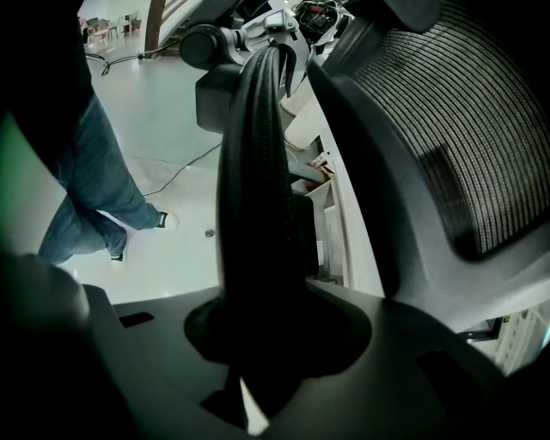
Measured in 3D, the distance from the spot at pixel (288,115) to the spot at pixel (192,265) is 181.7 cm.
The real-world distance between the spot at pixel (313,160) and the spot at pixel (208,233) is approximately 124.0 cm.
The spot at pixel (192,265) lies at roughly 81.6 cm from the camera.
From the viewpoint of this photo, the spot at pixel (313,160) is 130.9 cm away.
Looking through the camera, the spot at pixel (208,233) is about 92.2 cm away.
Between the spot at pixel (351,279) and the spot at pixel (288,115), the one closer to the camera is the spot at pixel (351,279).
